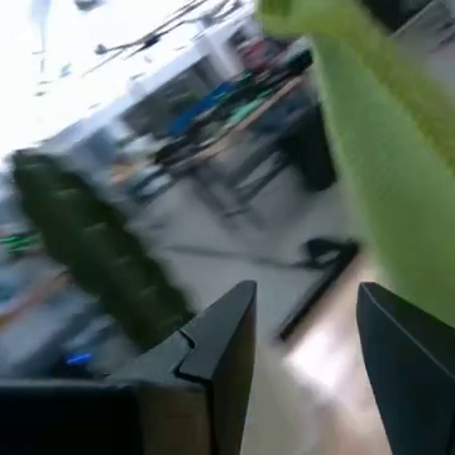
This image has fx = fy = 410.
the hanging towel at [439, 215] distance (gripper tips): 4.5 cm
